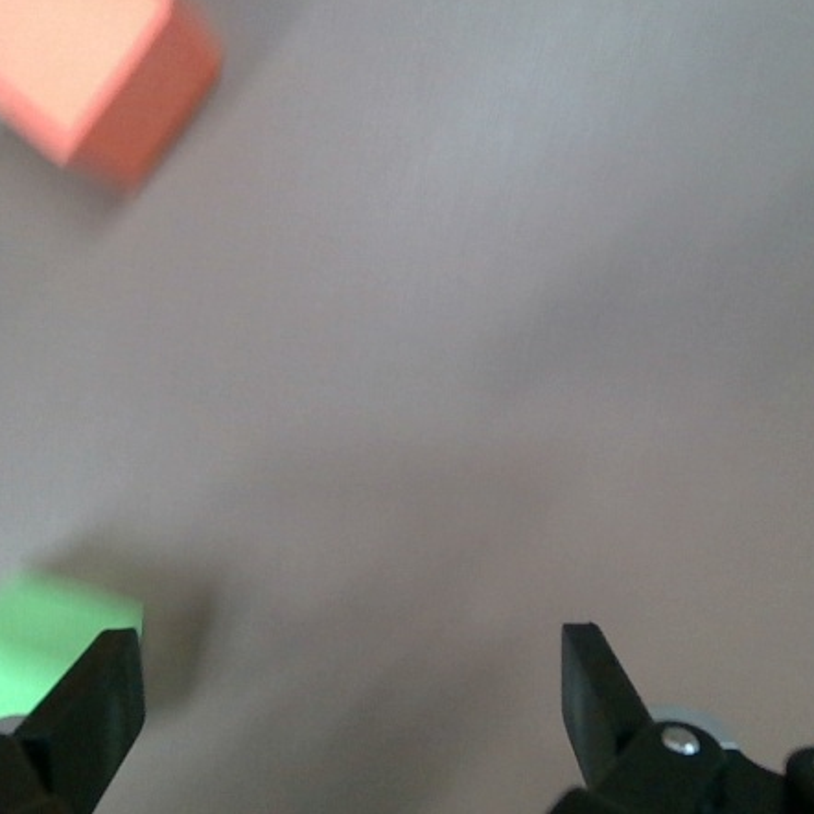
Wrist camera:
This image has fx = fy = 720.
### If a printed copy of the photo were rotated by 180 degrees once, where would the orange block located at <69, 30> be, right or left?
right

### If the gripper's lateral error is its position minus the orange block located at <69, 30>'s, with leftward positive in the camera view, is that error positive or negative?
negative

